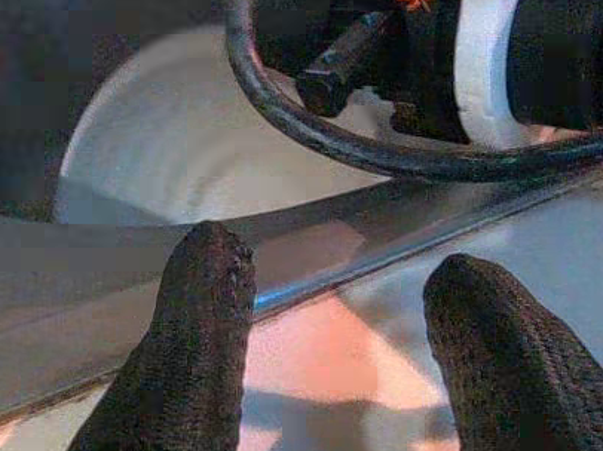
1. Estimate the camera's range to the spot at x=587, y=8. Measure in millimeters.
The camera is 140 mm from the spot at x=587, y=8.
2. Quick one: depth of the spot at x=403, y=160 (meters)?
Roughly 0.130 m from the viewpoint.
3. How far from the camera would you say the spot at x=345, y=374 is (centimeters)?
Looks like 12.1 cm.
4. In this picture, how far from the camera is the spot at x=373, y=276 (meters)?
It's roughly 0.140 m from the lens.
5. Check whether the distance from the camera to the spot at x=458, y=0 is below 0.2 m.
Yes.
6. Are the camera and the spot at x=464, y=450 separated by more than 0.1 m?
No.
